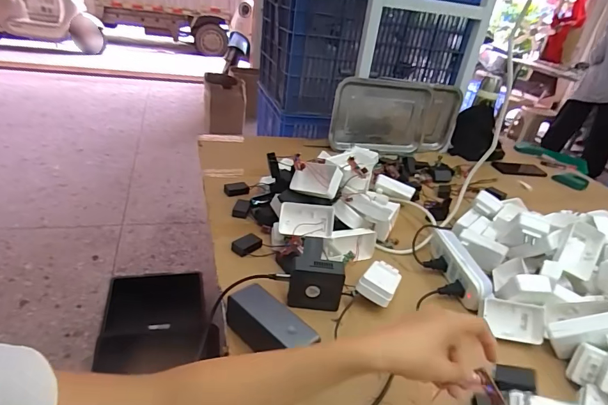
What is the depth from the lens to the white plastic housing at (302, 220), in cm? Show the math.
Edge pixels: (278, 218), (333, 223)
Actual size parallel to the image plane: about 9.4 cm
Size in the image = sqrt((333 - 278)^2 + (223 - 218)^2) = 55 px
Focal length: about 400 px
Depth = focal length * actual size / size in the image = 400 * 9.4 / 55 = 68.4 cm
